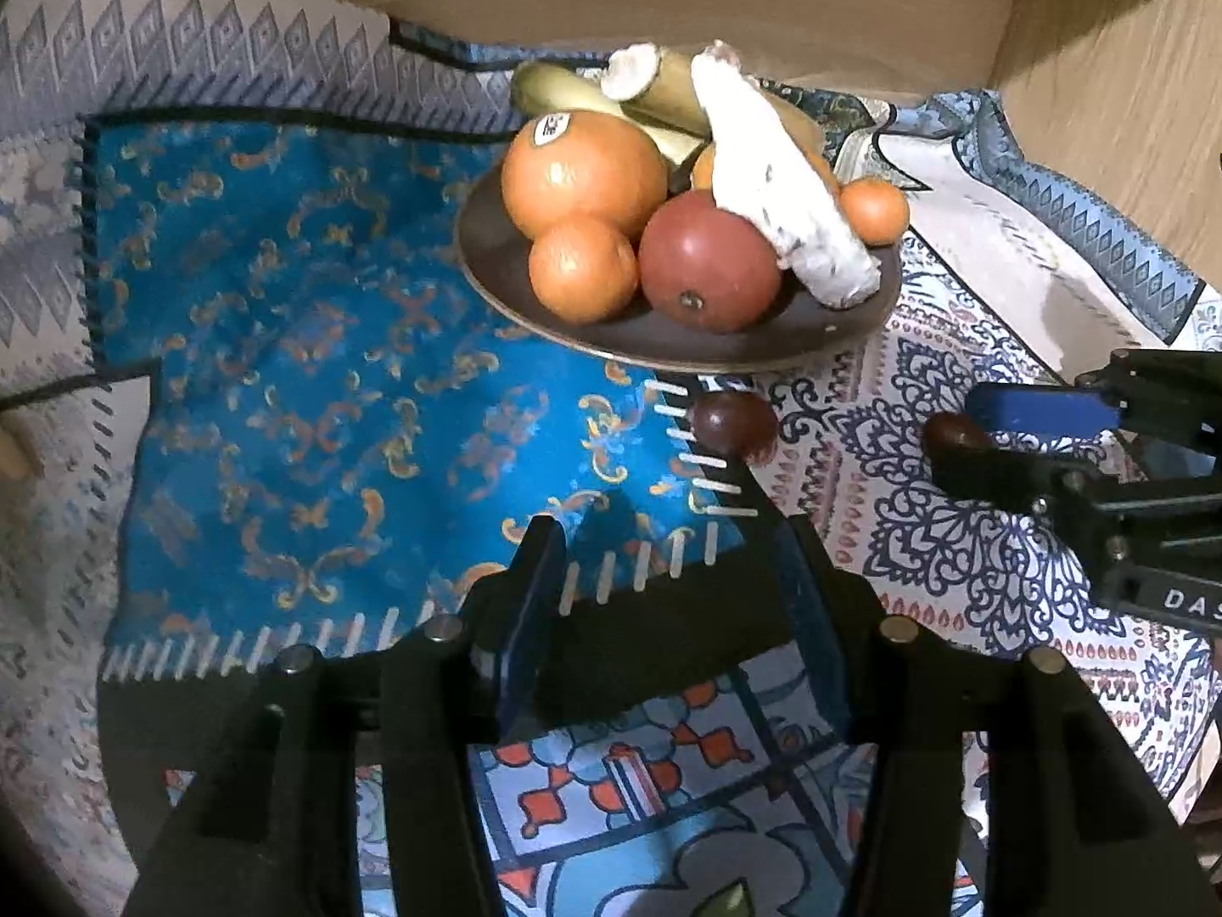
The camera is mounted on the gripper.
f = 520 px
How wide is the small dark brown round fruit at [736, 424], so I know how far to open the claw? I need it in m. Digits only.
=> 0.020
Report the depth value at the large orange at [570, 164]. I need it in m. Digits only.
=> 0.166
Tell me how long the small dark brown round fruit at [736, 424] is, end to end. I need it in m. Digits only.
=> 0.028
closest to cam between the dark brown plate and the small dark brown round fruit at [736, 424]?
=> small dark brown round fruit
